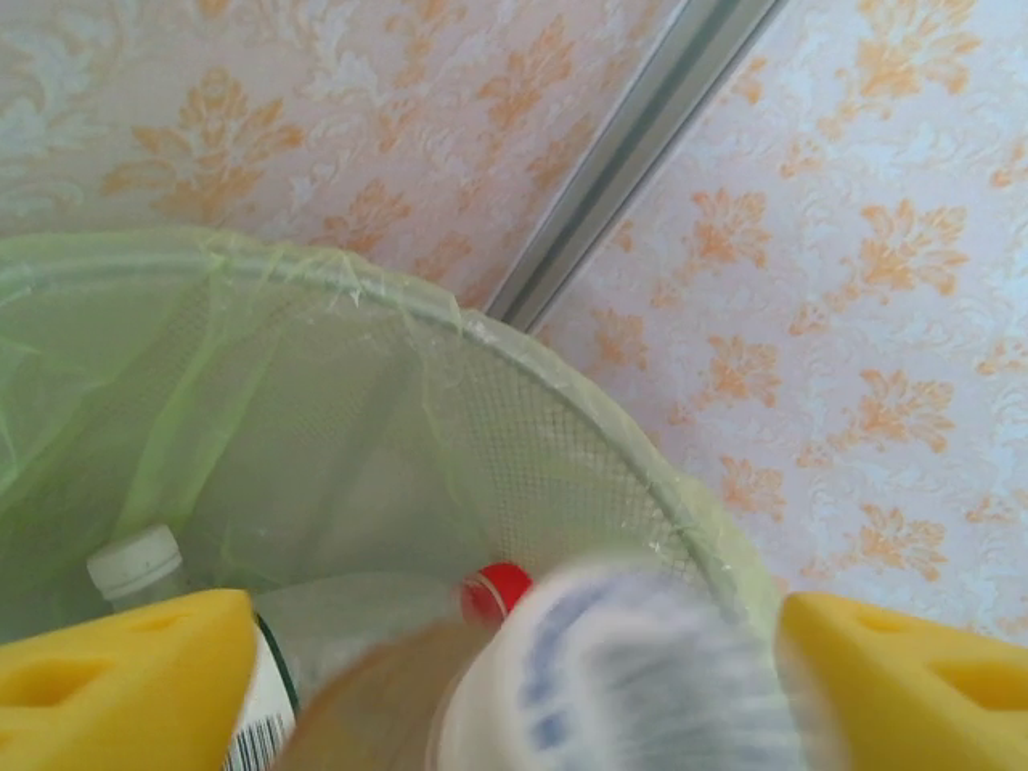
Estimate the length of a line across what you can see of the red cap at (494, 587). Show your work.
Actual size ≈ 2.5 cm
Edge pixels: (470, 617), (514, 564)
Size in the image = √((514 − 470)² + (617 − 564)²) = 69 px
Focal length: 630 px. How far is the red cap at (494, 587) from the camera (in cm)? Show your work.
Distance from the camera = focal length × actual size ÷ size in the image = 630 × 2.5 ÷ 69 = 22.8 cm
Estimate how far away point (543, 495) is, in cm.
20.1
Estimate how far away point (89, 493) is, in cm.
21.8
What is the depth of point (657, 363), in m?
0.460
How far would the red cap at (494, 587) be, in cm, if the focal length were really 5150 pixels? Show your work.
Distance from the camera = focal length × actual size ÷ size in the image = 5150 × 2.5 ÷ 69 = 186.6 cm
